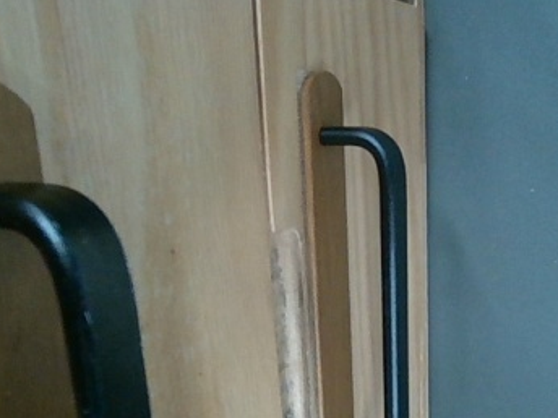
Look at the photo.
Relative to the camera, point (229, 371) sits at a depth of 21 centimetres.
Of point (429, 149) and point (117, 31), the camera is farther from point (429, 149).
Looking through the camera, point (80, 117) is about 16 centimetres away.
